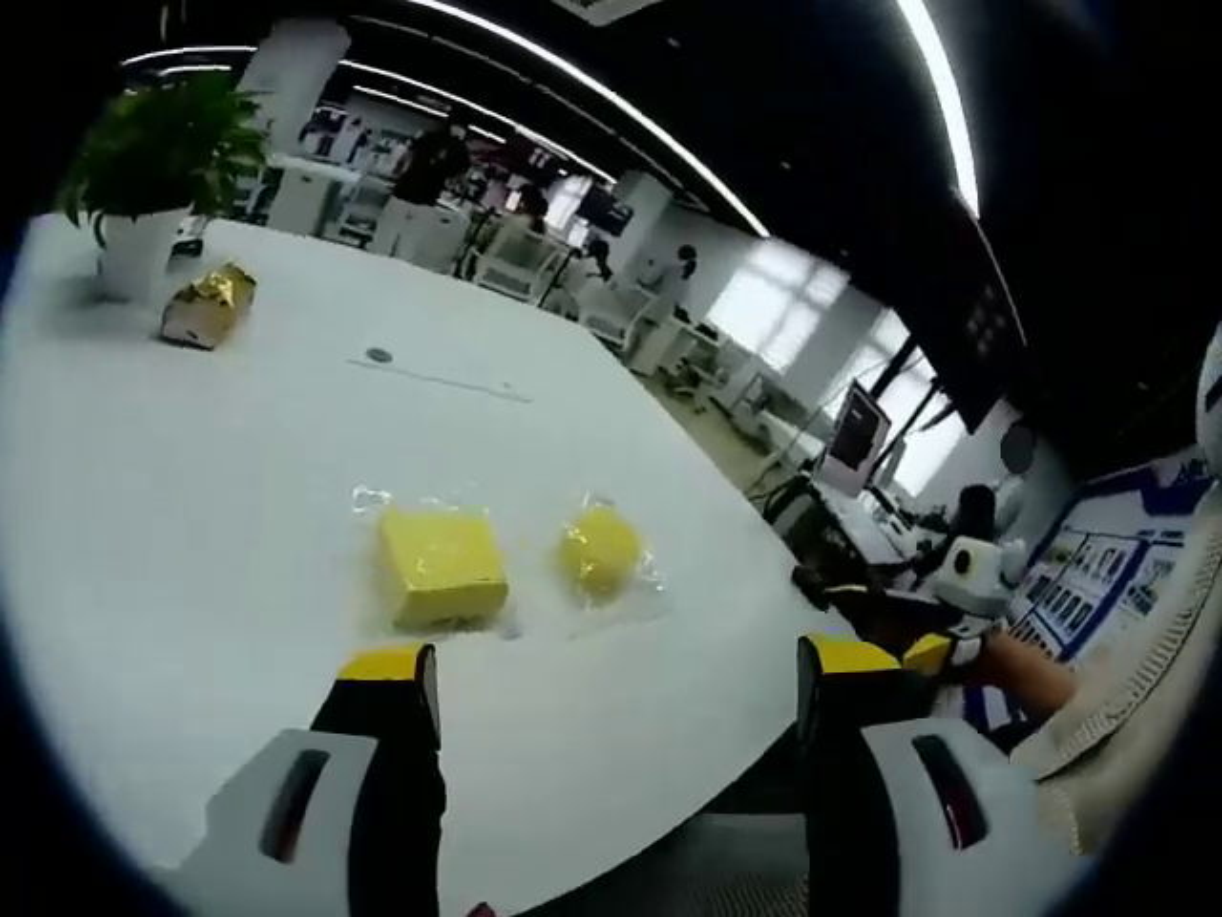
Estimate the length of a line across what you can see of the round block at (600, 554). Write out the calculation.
True span ~ 8.0 cm
Edges: (570, 523), (628, 582)
Apparent span = sqrt((628 - 570)**2 + (582 - 523)**2) = 83 px
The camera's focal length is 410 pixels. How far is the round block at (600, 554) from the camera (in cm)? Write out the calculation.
Depth = focal length * true span / apparent span = 410 * 8.0 / 83 = 39.5 cm
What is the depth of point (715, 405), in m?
5.359
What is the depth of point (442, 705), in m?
0.204
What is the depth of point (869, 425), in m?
0.883
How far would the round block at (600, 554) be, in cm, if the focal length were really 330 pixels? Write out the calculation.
Depth = focal length * true span / apparent span = 330 * 8.0 / 83 = 31.8 cm
